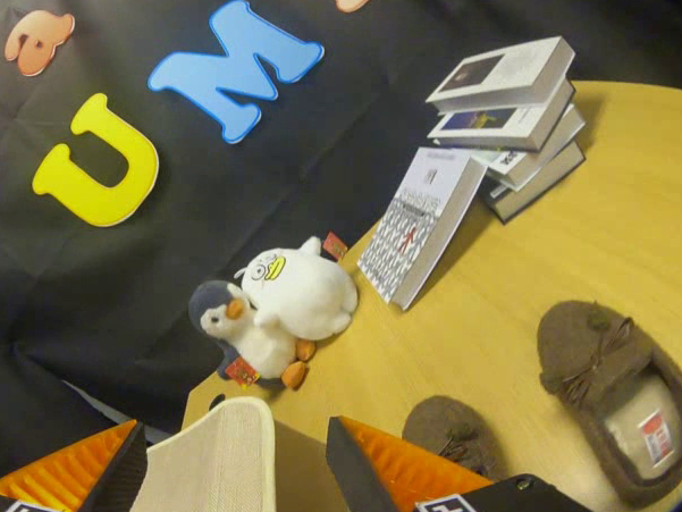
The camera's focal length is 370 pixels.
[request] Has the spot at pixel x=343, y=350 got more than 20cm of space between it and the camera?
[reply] yes
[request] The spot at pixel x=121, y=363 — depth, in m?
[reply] approx. 0.897m
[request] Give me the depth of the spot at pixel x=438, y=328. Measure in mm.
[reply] approx. 460mm
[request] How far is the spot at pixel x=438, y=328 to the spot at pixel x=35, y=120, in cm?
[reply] approx. 103.5cm
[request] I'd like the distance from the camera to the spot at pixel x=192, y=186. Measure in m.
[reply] approx. 0.820m
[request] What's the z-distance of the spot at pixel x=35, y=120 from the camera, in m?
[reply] approx. 0.655m
